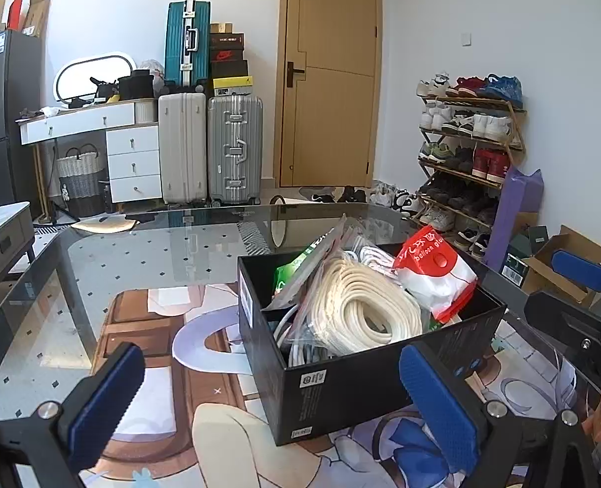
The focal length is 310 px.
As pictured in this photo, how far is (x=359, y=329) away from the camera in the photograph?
0.163 meters

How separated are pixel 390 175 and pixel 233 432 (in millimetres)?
2590

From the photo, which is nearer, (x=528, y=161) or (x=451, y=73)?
(x=528, y=161)

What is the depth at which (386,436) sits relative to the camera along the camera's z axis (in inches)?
6.49

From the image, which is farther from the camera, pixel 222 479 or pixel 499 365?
pixel 499 365

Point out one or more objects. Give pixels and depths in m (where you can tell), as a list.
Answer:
- red-and-white balloon packet (436, 273): 0.196 m
- glass table (86, 273)
- green packet (292, 268)
- shoe rack (468, 149): 1.530 m
- black cardboard box (342, 384): 0.144 m

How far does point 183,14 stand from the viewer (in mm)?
1365

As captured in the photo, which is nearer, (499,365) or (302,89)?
(499,365)

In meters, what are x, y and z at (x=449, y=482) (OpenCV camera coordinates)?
(0.096, 0.144, 0.128)

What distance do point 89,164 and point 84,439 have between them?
6.729 ft

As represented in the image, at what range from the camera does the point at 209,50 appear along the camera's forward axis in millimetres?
1607

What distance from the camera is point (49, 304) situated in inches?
9.81

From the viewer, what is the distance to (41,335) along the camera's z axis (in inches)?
7.96

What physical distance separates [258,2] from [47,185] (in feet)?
6.882

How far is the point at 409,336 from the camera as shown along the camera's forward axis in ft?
0.550

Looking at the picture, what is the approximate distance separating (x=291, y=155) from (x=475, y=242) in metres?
1.585

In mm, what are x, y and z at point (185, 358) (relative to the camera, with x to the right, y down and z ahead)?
(-89, 90, 216)

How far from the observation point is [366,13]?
81.30 inches
